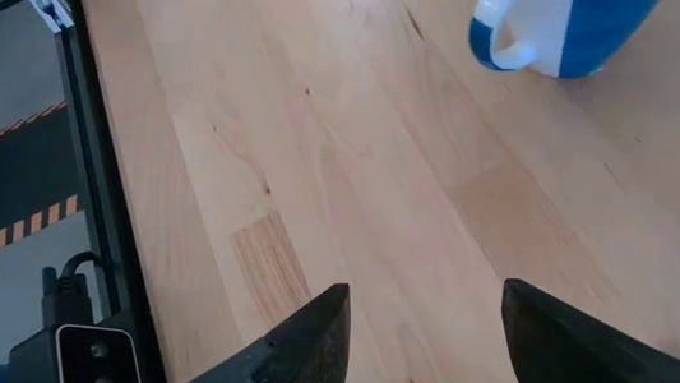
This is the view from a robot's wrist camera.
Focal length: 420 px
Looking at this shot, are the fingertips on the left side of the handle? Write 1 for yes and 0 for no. 1
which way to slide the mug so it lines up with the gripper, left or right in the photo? left
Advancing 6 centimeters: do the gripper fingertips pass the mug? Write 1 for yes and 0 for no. 0
